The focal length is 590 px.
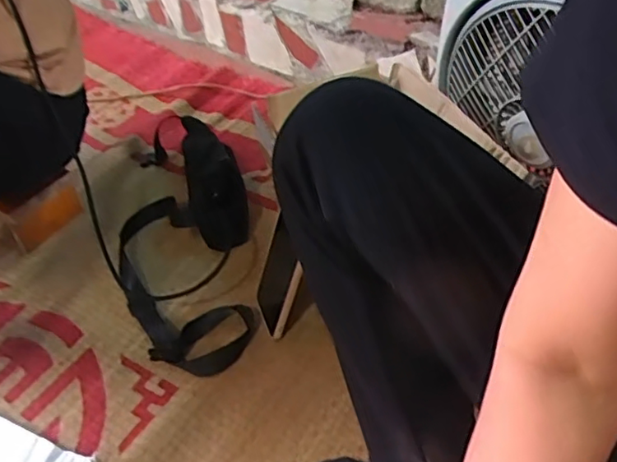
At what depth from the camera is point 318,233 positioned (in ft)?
1.273

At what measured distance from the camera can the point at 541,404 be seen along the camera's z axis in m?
0.318

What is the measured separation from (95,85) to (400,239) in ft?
2.722

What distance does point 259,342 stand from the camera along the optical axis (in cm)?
69.5

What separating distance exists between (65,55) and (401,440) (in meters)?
0.569

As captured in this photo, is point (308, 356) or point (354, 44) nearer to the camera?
point (308, 356)

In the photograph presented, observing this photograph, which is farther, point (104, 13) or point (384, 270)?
point (104, 13)

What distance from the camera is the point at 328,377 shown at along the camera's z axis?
65.8cm

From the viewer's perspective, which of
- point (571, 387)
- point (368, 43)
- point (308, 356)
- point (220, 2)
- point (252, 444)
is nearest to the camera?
point (571, 387)

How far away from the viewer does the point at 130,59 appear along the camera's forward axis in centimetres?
109.9

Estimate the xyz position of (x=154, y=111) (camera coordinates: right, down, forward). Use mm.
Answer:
(-265, -206, 1014)

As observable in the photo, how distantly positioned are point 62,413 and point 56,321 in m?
0.125

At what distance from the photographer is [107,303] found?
74.4 cm

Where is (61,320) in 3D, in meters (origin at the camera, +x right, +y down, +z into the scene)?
(-0.305, 0.110, 0.727)

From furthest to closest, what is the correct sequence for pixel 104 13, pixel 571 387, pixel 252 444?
pixel 104 13 → pixel 252 444 → pixel 571 387

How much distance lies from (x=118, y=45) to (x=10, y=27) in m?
0.502

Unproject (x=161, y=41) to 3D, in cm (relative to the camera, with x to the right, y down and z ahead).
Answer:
(-29.3, -37.8, 117.5)

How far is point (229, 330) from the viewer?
0.705 meters

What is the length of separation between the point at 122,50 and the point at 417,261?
0.910m

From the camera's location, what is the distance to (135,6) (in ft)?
3.744

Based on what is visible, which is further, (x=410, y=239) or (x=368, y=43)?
(x=368, y=43)

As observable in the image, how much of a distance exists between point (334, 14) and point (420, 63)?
0.174 meters

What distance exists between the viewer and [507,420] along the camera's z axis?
32.4 cm
